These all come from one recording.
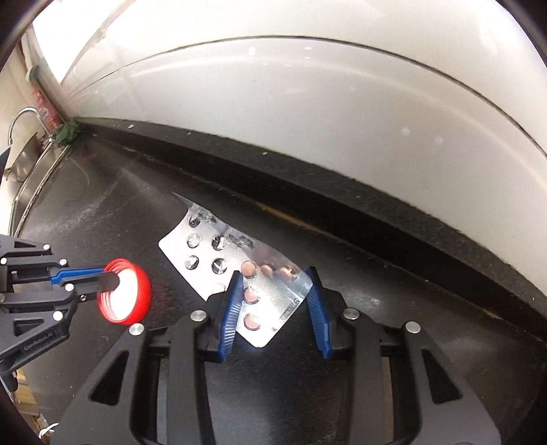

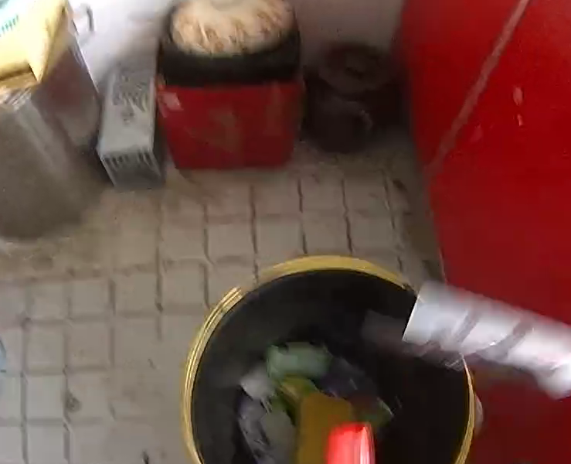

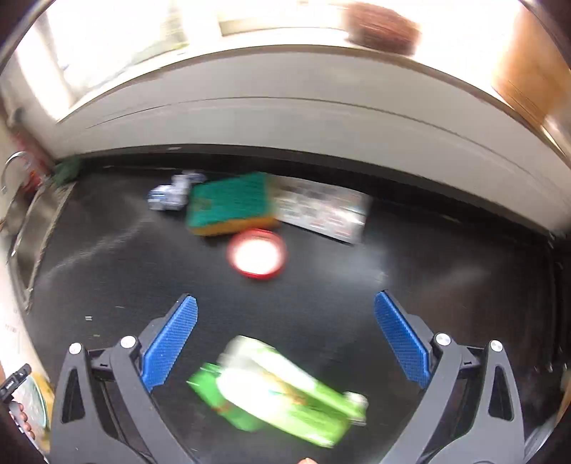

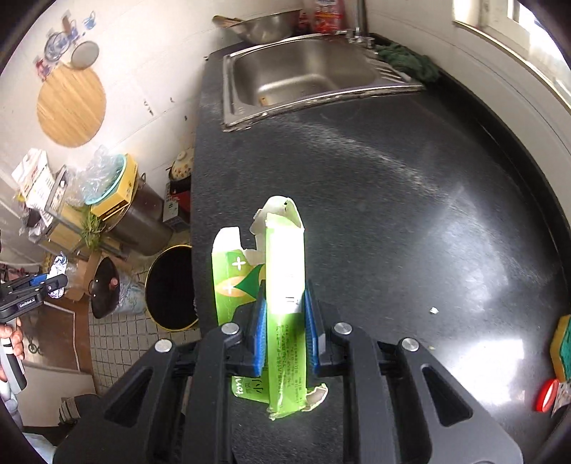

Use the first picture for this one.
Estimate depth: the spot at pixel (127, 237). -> about 169 mm
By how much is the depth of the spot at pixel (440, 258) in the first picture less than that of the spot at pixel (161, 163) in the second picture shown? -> 901 mm
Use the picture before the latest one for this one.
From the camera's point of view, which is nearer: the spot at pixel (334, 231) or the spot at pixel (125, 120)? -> the spot at pixel (334, 231)
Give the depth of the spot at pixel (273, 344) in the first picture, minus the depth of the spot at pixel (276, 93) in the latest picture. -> -505 mm
